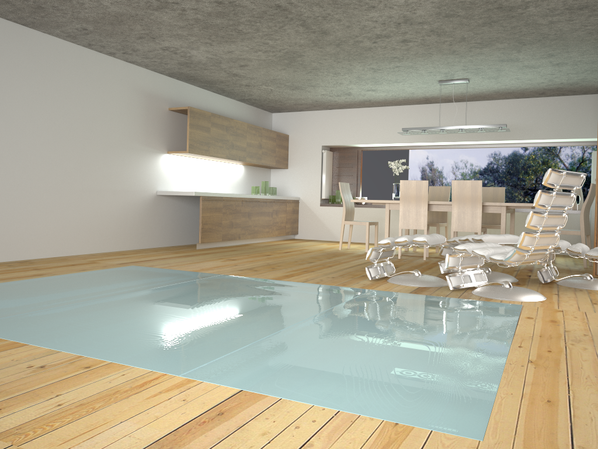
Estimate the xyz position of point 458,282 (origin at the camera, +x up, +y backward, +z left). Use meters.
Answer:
(-0.60, -4.21, -1.30)

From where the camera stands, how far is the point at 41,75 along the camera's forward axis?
5607 millimetres

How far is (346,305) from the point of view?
3.48 metres

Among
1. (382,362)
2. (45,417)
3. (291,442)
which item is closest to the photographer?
(291,442)

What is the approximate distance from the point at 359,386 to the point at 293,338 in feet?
2.29

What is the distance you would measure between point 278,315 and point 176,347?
2.83 ft

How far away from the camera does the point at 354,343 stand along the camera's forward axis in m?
2.53

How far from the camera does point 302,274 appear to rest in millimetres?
4956

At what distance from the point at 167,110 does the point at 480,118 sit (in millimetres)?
5008

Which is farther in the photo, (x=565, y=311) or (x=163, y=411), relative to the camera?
(x=565, y=311)

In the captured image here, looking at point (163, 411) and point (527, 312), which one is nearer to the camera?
point (163, 411)

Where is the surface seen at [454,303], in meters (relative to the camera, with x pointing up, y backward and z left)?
(-0.67, -3.65, -1.10)

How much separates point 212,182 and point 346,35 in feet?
12.7

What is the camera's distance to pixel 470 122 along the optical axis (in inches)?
339

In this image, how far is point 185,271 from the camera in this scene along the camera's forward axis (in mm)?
4931

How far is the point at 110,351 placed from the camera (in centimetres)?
229

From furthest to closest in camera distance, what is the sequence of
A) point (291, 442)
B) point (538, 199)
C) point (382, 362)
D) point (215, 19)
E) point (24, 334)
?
point (215, 19)
point (538, 199)
point (24, 334)
point (382, 362)
point (291, 442)

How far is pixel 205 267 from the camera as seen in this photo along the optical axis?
5279 mm

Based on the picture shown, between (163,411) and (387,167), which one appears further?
(387,167)

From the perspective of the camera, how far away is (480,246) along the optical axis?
4.21 metres

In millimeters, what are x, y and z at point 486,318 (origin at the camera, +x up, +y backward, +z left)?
(-674, -3195, -1159)

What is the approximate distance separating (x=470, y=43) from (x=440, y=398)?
467 centimetres

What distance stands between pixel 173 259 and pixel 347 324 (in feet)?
11.3
